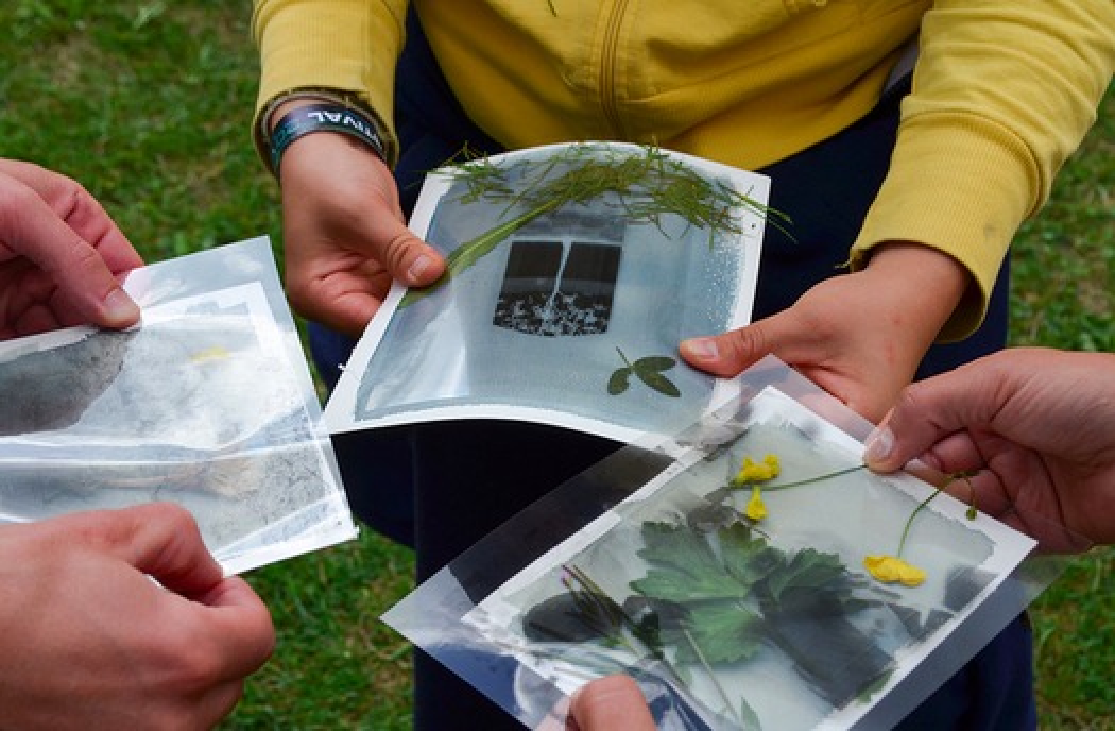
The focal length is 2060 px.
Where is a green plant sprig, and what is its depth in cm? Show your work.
Location: (591, 181)
Edge pixels: (459, 198), (782, 215)
Size in pixels = √((782 − 459)² + (215 − 198)²) = 323 px
Actual size ≈ 18.3 cm
Distance = focal length × actual size / size in pixels = 2060 × 18.3 / 323 = 116.7 cm
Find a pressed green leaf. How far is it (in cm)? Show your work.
Location: (689, 585)
Edge pixels: (631, 583), (746, 589)
Size in pixels = √((746 − 631)² + (589 − 583)²) = 115 px
Actual size ≈ 5.6 cm
Distance = focal length × actual size / size in pixels = 2060 × 5.6 / 115 = 100.3 cm
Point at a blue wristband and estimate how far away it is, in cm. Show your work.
Location: (323, 124)
Edge pixels: (272, 132), (374, 126)
Size in pixels = √((374 − 272)² + (132 − 126)²) = 102 px
Actual size ≈ 5.9 cm
Distance = focal length × actual size / size in pixels = 2060 × 5.9 / 102 = 119.2 cm
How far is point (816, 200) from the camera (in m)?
1.198
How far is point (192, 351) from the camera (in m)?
1.139
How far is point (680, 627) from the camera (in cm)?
99.5
